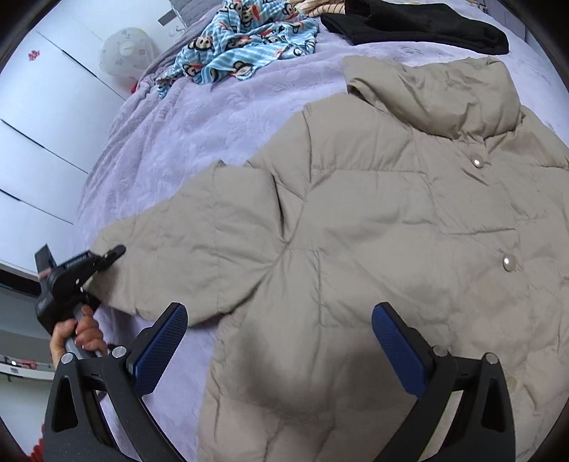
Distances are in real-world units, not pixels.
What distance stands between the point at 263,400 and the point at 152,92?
838 millimetres

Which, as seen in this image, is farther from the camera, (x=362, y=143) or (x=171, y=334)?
(x=362, y=143)

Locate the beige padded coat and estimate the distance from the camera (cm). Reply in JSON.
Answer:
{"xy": [355, 231], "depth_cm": 15.6}

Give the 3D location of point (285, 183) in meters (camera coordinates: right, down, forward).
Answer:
(0.007, -0.051, 0.186)

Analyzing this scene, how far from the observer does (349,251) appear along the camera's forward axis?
15.4cm

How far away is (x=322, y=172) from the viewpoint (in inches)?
6.88

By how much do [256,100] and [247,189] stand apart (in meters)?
0.194

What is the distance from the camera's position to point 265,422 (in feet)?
0.420

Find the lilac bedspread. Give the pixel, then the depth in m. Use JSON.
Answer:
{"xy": [186, 134], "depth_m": 0.339}

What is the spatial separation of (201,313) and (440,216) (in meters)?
0.217

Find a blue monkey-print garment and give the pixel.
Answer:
(241, 42)

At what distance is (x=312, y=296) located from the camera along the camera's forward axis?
15.0 centimetres

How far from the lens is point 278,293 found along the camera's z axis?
0.159 m

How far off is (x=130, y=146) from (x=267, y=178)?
44.8 centimetres

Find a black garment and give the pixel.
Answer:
[420, 25]

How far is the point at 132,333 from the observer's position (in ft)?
0.821

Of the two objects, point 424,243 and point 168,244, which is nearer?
point 424,243

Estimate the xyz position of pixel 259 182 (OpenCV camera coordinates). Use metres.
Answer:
(-0.016, -0.052, 0.187)

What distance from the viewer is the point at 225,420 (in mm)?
139

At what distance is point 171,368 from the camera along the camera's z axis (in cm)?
20.1

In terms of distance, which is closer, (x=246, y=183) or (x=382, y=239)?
(x=382, y=239)
